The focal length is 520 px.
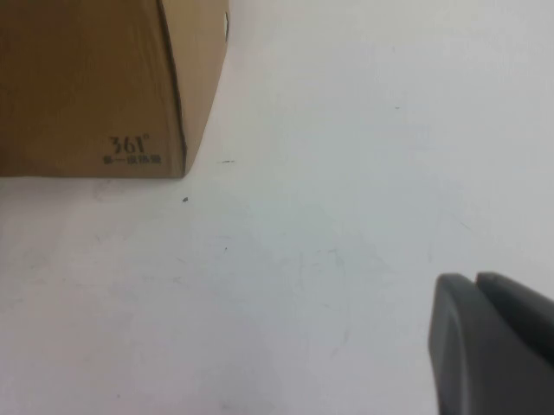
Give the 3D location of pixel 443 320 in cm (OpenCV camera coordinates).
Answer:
(3.4, 2.1, 10.1)

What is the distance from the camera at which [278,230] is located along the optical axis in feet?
0.992

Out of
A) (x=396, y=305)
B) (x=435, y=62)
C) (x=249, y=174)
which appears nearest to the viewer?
(x=396, y=305)

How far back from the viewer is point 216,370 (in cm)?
23.7

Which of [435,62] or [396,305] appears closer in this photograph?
[396,305]

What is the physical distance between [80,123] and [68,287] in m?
0.101

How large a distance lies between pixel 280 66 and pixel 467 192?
0.685 feet

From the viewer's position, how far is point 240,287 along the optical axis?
27.2 cm

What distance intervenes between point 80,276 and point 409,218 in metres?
0.188

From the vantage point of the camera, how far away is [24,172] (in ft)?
1.132

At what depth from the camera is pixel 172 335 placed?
0.252m

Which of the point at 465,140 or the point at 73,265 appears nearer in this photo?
the point at 73,265

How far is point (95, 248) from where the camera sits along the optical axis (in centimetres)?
29.8

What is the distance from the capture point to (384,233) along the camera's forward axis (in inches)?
11.72

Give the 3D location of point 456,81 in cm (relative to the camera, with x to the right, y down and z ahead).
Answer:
(15.0, -10.6, 42.2)

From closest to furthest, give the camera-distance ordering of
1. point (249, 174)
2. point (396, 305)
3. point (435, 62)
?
point (396, 305) < point (249, 174) < point (435, 62)

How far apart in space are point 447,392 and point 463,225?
0.806 feet

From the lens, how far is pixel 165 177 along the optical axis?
1.123ft

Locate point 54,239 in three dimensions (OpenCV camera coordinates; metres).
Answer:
(-0.125, 0.015, 0.304)

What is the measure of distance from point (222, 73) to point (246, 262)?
223 millimetres

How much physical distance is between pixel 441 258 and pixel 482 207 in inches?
2.05

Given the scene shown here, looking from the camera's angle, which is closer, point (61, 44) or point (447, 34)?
point (61, 44)

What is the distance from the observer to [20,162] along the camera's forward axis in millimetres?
339
